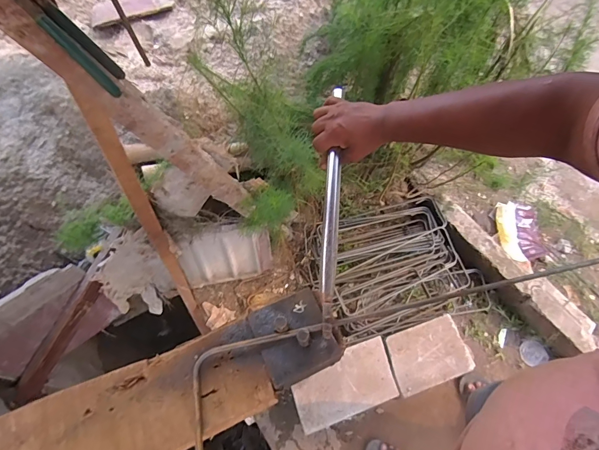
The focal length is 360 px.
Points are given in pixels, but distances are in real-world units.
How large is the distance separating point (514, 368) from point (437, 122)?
3.820ft

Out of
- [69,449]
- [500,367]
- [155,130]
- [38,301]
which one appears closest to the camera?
[69,449]

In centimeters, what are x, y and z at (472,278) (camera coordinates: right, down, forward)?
(67.4, 20.9, 133.3)

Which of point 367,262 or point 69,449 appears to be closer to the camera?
point 69,449

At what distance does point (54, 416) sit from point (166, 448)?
0.428 ft

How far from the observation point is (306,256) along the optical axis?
1.375 meters

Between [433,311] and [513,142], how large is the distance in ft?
3.432

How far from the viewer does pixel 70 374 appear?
4.701 feet

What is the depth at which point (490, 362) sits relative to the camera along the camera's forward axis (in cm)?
121.6

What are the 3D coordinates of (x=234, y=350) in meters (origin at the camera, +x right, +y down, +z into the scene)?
(-0.078, 0.154, 0.449)

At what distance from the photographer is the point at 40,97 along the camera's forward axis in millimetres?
1132

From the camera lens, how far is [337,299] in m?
1.328

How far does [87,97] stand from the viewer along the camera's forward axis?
0.576 m

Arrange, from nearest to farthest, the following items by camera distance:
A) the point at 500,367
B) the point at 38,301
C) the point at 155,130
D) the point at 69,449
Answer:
1. the point at 69,449
2. the point at 155,130
3. the point at 38,301
4. the point at 500,367

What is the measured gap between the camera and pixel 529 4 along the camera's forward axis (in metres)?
0.824

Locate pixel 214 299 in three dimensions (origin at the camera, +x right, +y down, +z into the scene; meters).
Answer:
(-0.314, 0.283, 1.385)

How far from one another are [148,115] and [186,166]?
0.545 ft

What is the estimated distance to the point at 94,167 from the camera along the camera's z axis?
3.734 ft

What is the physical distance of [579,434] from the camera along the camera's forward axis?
0.806ft

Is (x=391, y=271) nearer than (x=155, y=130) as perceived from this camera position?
No

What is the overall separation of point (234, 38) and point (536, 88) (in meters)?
1.082

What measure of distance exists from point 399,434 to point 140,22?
1685 millimetres

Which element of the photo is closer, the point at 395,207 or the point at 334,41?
the point at 334,41
